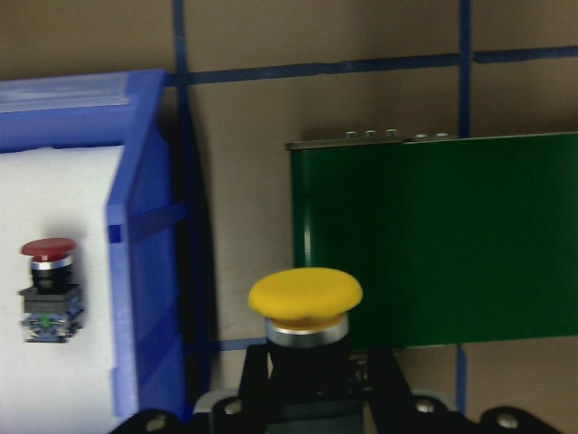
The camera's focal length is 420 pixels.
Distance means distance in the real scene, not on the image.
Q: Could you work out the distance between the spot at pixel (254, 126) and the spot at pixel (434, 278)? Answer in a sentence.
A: The spot at pixel (254, 126) and the spot at pixel (434, 278) are 19.3 cm apart.
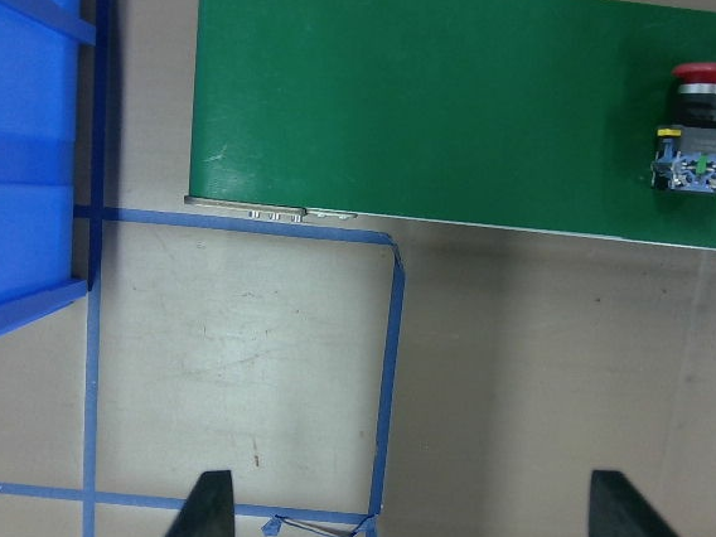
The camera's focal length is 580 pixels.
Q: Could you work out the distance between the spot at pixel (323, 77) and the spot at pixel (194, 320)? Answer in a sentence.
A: The spot at pixel (323, 77) and the spot at pixel (194, 320) are 21.9 cm apart.
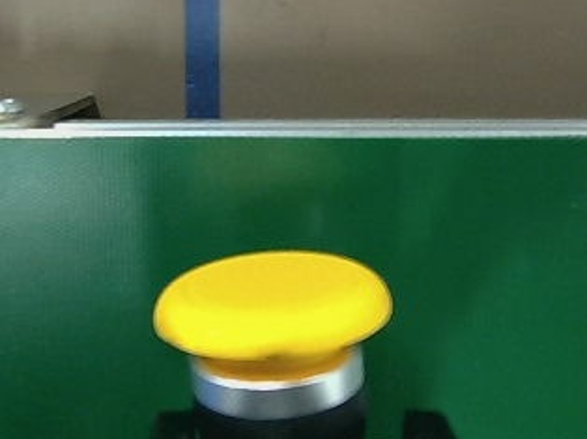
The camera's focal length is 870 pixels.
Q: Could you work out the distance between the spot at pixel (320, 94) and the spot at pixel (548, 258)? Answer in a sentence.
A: The spot at pixel (320, 94) and the spot at pixel (548, 258) are 8.6 cm apart.
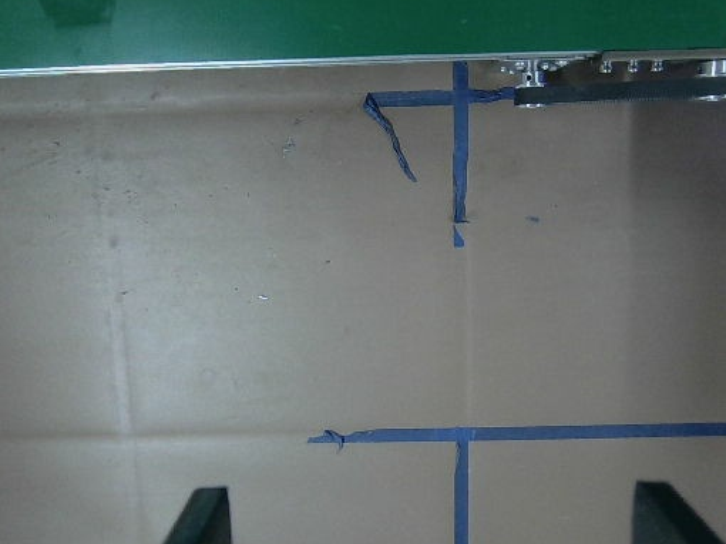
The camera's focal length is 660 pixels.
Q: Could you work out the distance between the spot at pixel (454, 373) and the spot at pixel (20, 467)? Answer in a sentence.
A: The spot at pixel (454, 373) and the spot at pixel (20, 467) are 33.3 cm apart.
